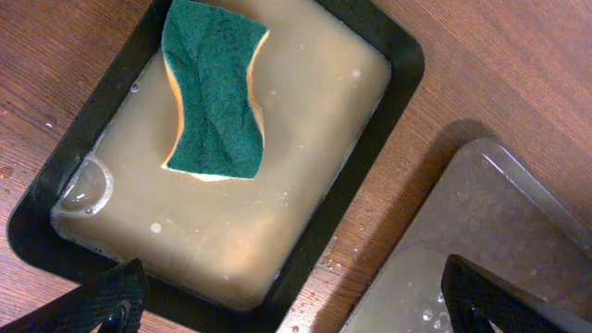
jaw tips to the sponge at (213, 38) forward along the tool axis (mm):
146
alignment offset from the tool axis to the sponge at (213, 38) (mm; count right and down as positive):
[-55, -62]
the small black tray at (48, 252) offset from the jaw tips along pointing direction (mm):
78
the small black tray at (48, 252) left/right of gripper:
left
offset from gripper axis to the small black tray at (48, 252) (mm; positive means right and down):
[-161, 63]
